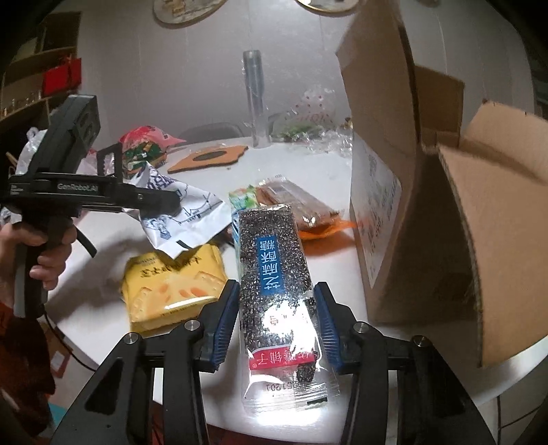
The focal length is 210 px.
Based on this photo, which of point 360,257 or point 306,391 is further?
point 360,257

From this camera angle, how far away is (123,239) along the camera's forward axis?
239mm

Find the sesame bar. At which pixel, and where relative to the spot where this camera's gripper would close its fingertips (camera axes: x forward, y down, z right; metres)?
[274, 274], offset (-0.009, -0.013, 0.000)

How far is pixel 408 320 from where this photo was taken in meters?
0.116

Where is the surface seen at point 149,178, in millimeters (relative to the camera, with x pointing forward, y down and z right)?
(167, -51, -116)

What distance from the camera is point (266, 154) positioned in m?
0.499

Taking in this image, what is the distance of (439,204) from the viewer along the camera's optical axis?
0.065m

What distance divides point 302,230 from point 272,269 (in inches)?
2.84

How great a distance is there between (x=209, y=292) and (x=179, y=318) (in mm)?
31

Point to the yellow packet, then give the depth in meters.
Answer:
(171, 291), 0.131 meters

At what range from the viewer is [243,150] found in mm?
532

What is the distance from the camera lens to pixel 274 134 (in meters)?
0.617

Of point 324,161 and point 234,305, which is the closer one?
point 234,305

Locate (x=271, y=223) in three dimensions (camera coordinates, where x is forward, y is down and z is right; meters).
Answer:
(0.151, -0.007, -0.001)

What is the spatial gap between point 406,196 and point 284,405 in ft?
0.361

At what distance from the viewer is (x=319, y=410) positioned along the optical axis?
8.5cm

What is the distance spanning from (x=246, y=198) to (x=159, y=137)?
0.648 metres

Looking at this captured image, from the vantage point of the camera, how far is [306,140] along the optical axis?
0.525m

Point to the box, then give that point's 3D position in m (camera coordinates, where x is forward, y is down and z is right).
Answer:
(411,205), at (0.074, -0.011, 0.057)

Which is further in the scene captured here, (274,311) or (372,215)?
(372,215)
